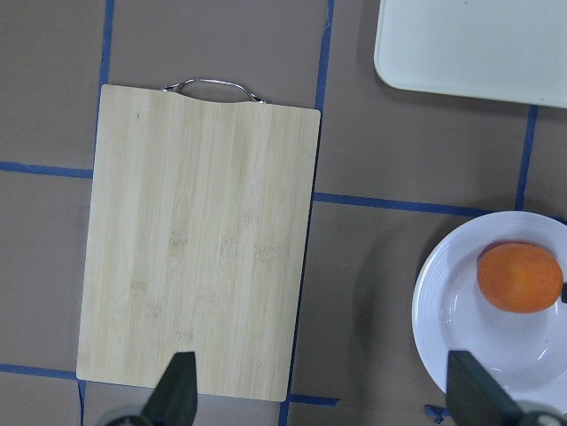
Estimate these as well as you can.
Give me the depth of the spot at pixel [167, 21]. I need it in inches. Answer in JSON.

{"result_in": 17.9}

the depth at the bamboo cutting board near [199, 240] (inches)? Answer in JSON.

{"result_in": 18.1}

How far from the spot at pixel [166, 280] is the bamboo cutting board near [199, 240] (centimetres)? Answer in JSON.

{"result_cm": 5.9}

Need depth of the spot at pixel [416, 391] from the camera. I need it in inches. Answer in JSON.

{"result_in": 19.3}

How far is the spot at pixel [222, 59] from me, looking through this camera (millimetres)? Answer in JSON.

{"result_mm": 458}

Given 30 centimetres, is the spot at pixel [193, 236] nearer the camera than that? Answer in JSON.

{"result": false}

